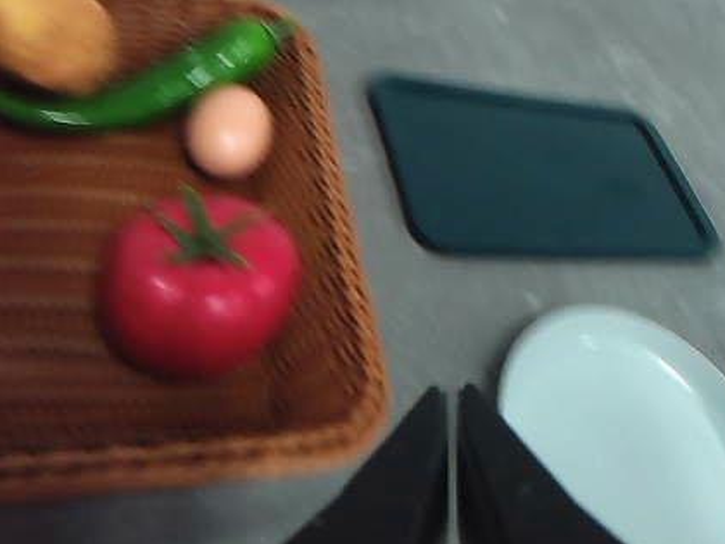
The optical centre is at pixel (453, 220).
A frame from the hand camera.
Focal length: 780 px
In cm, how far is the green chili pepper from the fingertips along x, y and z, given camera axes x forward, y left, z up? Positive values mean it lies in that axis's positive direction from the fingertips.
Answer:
[31.6, 12.1, 12.6]
